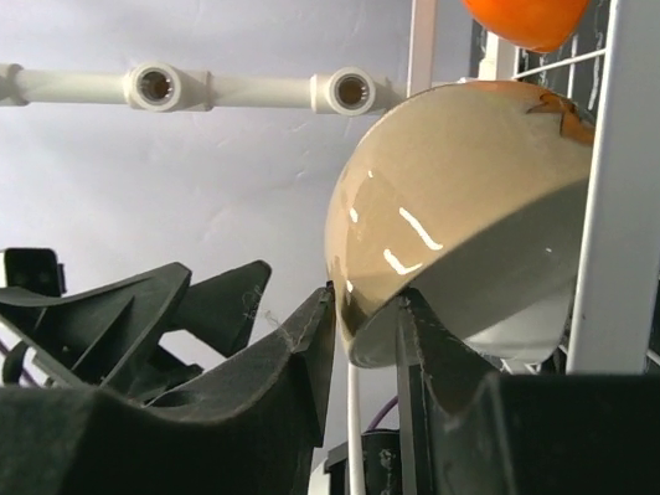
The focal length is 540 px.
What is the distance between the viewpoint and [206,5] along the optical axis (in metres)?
0.66

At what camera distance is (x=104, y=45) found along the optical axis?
0.68 m

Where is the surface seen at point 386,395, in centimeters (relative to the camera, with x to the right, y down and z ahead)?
(8.4, 21.3, 77.9)

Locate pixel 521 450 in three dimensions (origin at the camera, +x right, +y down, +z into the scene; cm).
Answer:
(1.2, 1.3, 3.4)

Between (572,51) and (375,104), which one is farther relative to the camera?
(375,104)

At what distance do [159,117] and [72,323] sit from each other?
0.43m

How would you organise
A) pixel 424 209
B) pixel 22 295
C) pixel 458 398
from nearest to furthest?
pixel 458 398 → pixel 424 209 → pixel 22 295

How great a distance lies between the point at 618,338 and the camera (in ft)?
0.29

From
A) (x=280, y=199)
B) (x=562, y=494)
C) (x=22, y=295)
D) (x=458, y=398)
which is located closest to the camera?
(x=562, y=494)

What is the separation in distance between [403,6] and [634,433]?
693mm

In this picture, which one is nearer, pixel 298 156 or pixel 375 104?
pixel 375 104

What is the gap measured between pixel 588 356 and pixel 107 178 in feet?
2.36

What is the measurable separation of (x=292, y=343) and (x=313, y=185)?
0.62 metres

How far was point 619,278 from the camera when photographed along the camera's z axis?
0.09m

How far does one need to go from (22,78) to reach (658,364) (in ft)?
1.59

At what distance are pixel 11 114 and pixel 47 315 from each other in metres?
0.49

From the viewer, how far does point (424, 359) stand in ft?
0.30

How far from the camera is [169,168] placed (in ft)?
2.34

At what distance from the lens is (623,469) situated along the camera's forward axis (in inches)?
1.14

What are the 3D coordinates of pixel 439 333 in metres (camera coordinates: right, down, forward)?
(0.022, 0.017, 0.105)

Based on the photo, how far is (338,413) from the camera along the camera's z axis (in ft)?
2.55

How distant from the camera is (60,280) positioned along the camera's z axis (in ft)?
1.35
